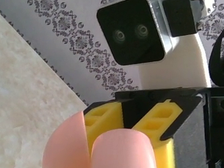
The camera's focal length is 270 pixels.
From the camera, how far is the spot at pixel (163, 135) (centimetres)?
11.3 cm, roughly.
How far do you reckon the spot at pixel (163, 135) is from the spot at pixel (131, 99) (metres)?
That's roughly 0.070 m.
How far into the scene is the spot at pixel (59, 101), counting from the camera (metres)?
Maybe 0.555 m.
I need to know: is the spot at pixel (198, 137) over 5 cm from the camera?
Yes
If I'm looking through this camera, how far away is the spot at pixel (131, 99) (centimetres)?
The depth is 18.1 cm.
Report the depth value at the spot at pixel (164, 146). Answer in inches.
The camera is 4.2 in from the spot at pixel (164, 146).
